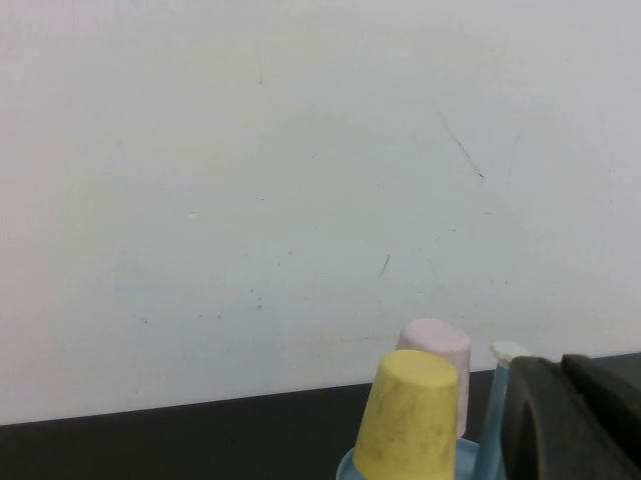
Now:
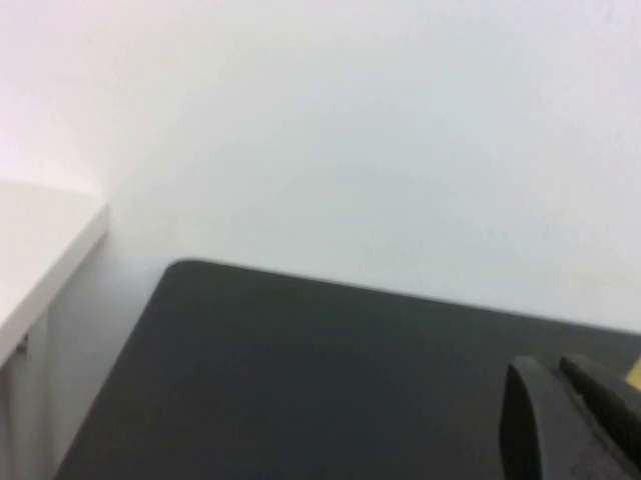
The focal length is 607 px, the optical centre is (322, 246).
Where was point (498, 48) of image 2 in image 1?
[162, 121]
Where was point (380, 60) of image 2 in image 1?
[23, 146]
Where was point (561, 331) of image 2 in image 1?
[298, 402]
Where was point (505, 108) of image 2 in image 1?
[185, 183]
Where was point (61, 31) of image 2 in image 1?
out of view
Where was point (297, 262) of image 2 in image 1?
out of view
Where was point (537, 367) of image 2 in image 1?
on the gripper
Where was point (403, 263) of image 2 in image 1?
[109, 373]
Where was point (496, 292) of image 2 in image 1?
[223, 379]
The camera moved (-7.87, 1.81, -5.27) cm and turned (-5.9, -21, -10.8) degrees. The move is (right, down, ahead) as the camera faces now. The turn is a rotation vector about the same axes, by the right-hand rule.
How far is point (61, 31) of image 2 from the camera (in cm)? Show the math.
Same point in image 1: out of view, so can't triangulate
Estimated depth ≈ 57.7 cm
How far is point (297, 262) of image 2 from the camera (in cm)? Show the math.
Same point in image 1: out of view, so can't triangulate
Estimated depth ≈ 65.4 cm
